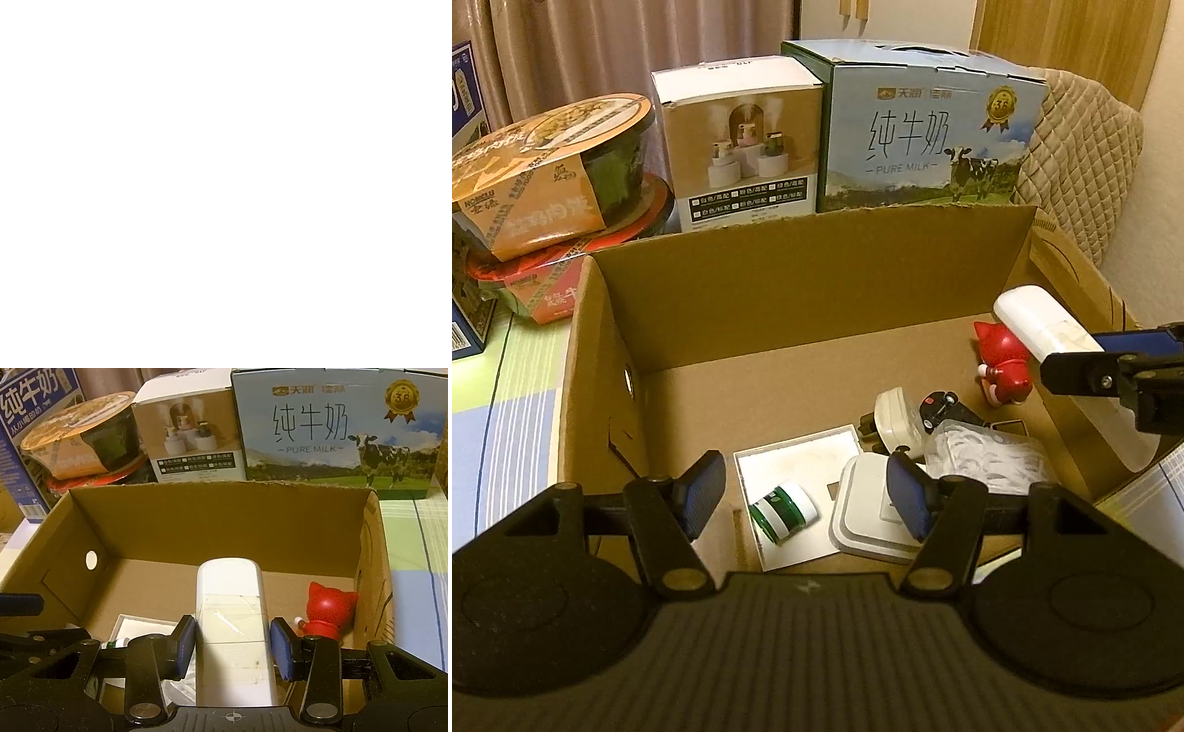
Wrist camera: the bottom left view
Comparing how far the surface at (x=235, y=469) and the long white remote-like bar seen at (x=230, y=611) are from the camera, the farther is the surface at (x=235, y=469).
The surface at (x=420, y=494) has a depth from the camera of 14.8 inches.
The distance between the lens and the surface at (x=376, y=529) is 7.9 inches.
The camera sees the surface at (x=184, y=576) at a depth of 14.4 inches.
From the lens, the surface at (x=95, y=449) is about 14.3 inches away.
From where the picture was taken, the surface at (x=343, y=596) is about 10.5 inches away.
From where the picture was taken, the surface at (x=241, y=567) is about 6.4 inches away.
